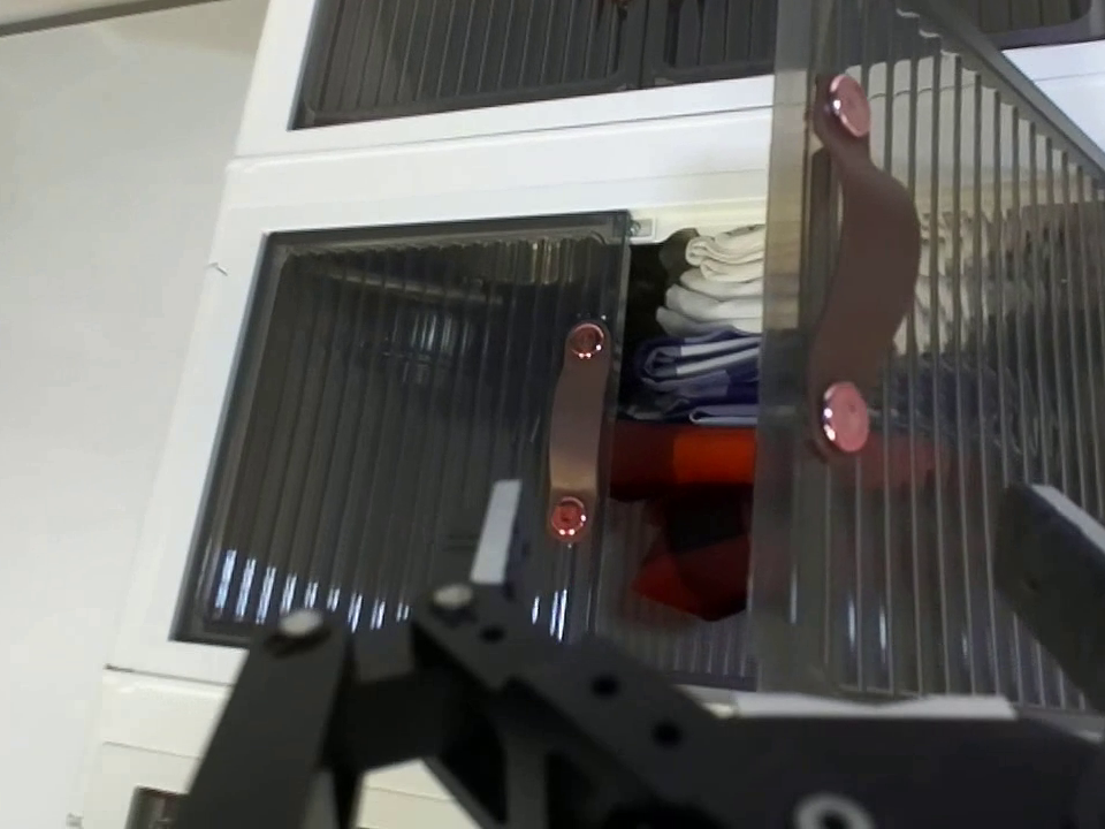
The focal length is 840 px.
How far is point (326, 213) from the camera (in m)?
0.413
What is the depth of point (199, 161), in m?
0.838
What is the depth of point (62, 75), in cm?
94.9
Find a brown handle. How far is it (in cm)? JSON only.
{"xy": [577, 421], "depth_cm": 33.7}
